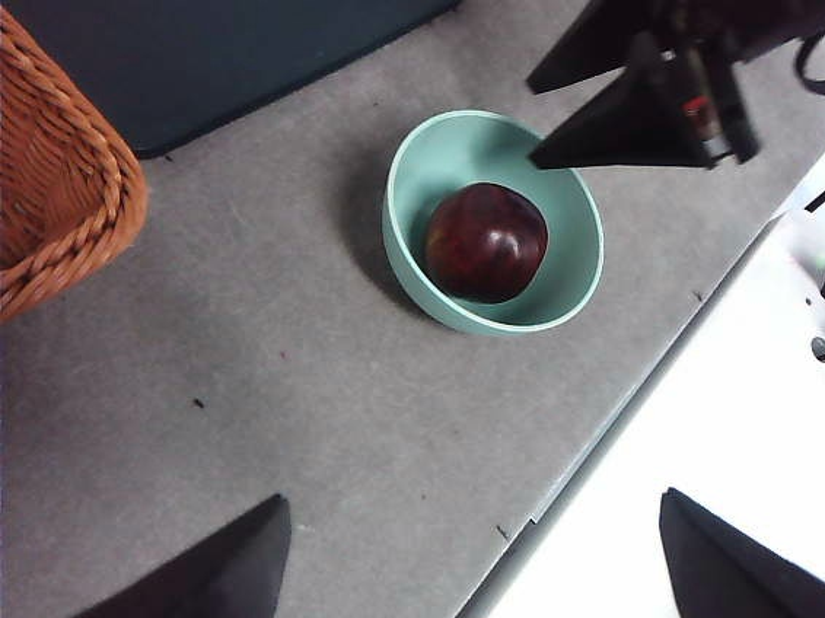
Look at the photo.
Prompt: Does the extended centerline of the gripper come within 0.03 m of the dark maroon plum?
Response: yes

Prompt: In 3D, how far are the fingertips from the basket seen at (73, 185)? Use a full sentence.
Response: The distance separating the basket from the fingertips is 0.225 m.

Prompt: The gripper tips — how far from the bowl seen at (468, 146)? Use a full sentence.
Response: The bowl lies roughly 0.274 m from the fingertips.

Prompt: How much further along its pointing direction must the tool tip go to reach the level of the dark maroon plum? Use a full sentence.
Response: In the gripper's forward direction, the gap from the tips to the dark maroon plum measures 0.210 m.

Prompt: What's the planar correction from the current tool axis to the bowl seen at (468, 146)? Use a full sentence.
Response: In the gripper's frame, pointing the fingers straight at the bowl seen at (468, 146) calls for a shift of 0.006 m to the left and 0.049 m up.

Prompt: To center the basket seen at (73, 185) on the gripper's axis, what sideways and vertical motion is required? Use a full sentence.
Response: The sideways and vertical offset from the gripper's axis to the basket seen at (73, 185) is 0.156 m to the left and 0.041 m up.

